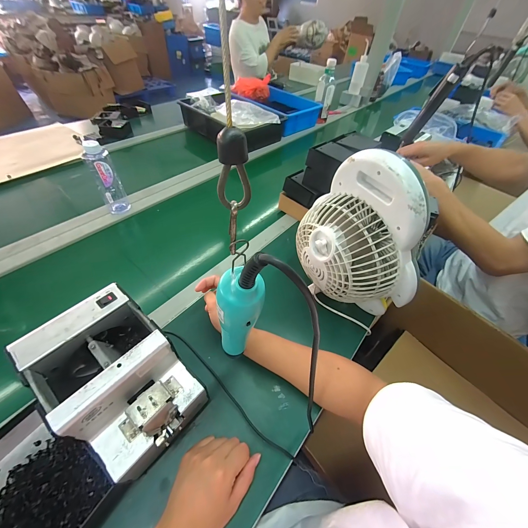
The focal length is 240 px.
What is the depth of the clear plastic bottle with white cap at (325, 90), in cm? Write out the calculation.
Opposite edges: (334, 58), (317, 123)
Actual size: about 32.3 cm
Size in the image = sqrt((334 - 317)^2 + (123 - 58)^2) = 67 px
Depth = focal length * actual size / size in the image = 240 * 32.3 / 67 = 115.7 cm
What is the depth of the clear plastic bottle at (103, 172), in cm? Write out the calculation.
Opposite edges: (87, 140), (125, 213)
Actual size: about 20.5 cm
Size in the image = sqrt((125 - 87)^2 + (213 - 140)^2) = 82 px
Depth = focal length * actual size / size in the image = 240 * 20.5 / 82 = 60.0 cm
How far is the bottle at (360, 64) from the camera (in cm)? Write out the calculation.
Opposite edges: (368, 40), (352, 94)
Actual size: about 32.6 cm
Size in the image = sqrt((368 - 352)^2 + (94 - 40)^2) = 56 px
Depth = focal length * actual size / size in the image = 240 * 32.6 / 56 = 139.7 cm
